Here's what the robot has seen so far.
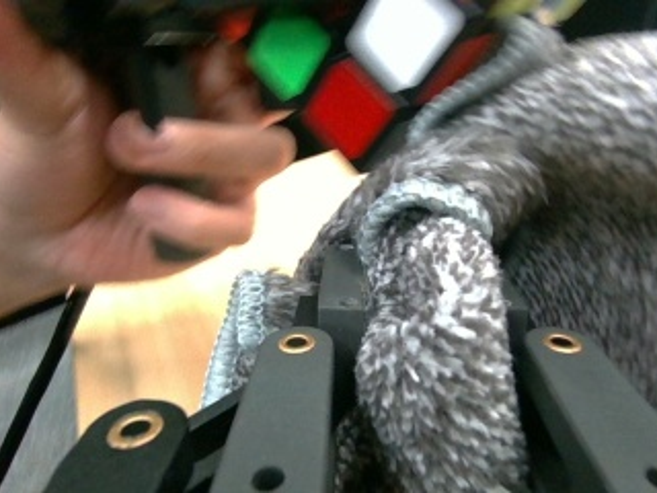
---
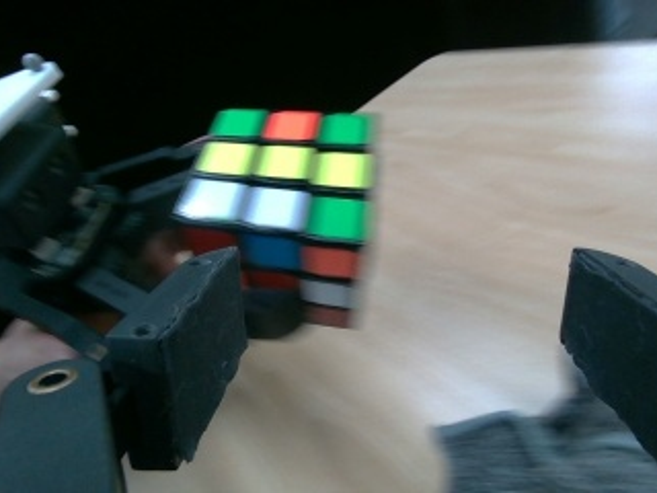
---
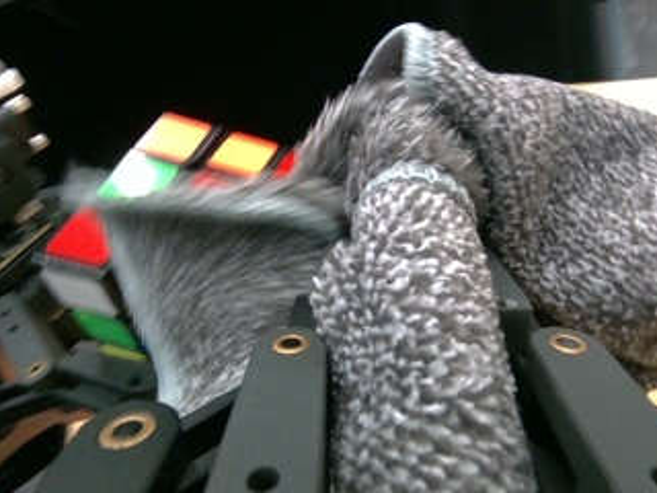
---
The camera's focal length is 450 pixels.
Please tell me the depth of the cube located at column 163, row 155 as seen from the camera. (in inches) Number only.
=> 5.1
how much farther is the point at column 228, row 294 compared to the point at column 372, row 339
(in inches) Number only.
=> 1.3
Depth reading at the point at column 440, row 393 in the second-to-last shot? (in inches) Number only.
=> 9.3
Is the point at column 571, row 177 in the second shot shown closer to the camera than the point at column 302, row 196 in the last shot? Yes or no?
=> no
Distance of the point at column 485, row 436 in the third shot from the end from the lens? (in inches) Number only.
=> 2.4
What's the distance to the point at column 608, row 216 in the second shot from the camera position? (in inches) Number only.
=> 10.8
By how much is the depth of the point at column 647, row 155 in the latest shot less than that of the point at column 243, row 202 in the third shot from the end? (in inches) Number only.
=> 3.5
